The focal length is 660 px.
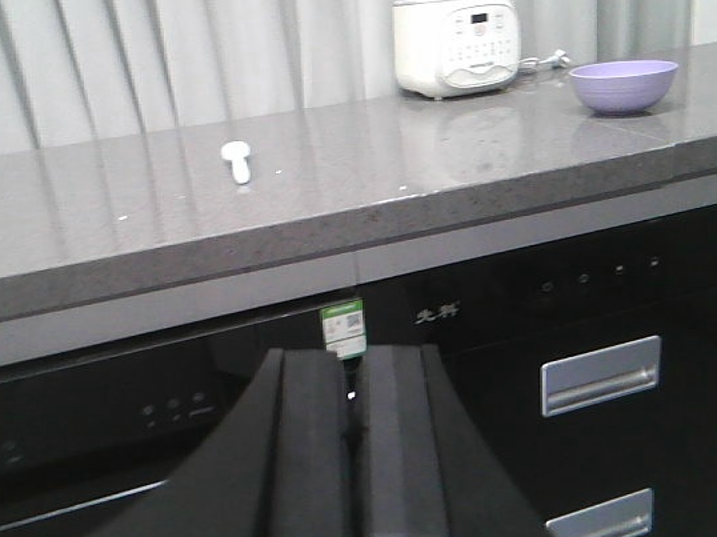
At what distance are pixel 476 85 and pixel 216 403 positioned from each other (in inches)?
28.05

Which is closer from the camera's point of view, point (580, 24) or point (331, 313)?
point (331, 313)

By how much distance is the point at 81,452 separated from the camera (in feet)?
2.187

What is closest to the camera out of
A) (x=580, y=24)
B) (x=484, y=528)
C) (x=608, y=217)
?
(x=484, y=528)

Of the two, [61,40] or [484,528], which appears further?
[61,40]

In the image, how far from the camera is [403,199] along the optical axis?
2.189 ft

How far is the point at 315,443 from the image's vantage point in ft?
0.305

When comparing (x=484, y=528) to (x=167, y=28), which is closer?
(x=484, y=528)

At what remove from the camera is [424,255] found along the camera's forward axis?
70.8 cm

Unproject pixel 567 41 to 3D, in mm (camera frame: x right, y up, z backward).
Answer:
(427, 465, -1338)

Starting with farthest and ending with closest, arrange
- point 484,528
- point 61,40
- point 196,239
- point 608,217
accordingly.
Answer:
point 61,40 > point 608,217 > point 196,239 > point 484,528

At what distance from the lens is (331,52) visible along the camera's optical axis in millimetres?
1222

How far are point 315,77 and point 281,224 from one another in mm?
663

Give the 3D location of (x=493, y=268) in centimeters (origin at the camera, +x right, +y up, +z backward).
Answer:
(15.1, 0.0, -74.2)

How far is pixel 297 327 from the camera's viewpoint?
0.688m

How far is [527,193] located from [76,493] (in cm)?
55.4

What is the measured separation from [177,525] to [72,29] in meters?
1.199

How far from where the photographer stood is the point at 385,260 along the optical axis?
699 mm

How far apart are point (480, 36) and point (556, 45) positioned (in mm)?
329

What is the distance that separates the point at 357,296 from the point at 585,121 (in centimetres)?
41.3

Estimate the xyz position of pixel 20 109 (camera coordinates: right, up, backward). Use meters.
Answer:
(-0.586, 0.276, -1.129)

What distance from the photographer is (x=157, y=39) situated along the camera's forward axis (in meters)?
1.145

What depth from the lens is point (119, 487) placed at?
68.9cm
